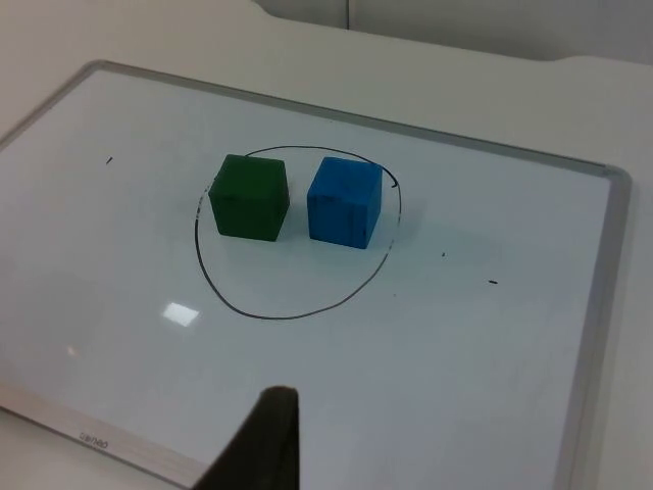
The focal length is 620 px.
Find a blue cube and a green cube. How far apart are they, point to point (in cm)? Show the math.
Blue cube: at (343, 198), depth: about 47.7 cm
Green cube: at (248, 194), depth: about 48.7 cm
Offset in the image plane: about 7.4 cm
Depth offset = 48.7 - 47.7 = 1.0 cm
Straight-line distance = sqrt(offset in the image plane^2 + depth offset^2) = sqrt(7.4^2 + 1.0^2) = 7.5 cm
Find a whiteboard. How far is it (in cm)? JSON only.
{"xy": [445, 378], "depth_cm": 42.8}
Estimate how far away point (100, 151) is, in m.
0.618
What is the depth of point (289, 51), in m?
0.727
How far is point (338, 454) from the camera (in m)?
0.396
